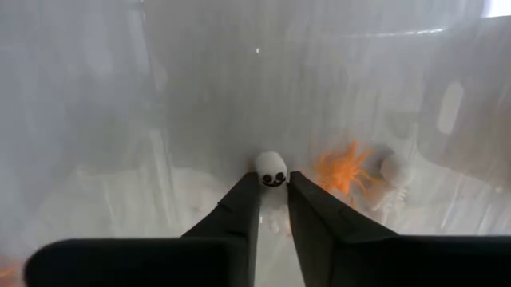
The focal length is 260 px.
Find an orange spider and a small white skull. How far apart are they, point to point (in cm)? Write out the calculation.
Orange spider: pixel (345, 169), depth ≈ 11.3 cm
Small white skull: pixel (271, 169), depth ≈ 10.0 cm
Gap in the image plane ≈ 3.3 cm
Depth gap = 11.3 - 10.0 = 1.3 cm
Straight-line distance = √(gap in the image plane² + depth gap²) = √(3.3² + 1.3²) = 3.5 cm
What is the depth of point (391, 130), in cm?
11.1
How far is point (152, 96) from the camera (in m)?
0.090
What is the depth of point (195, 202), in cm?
10.8
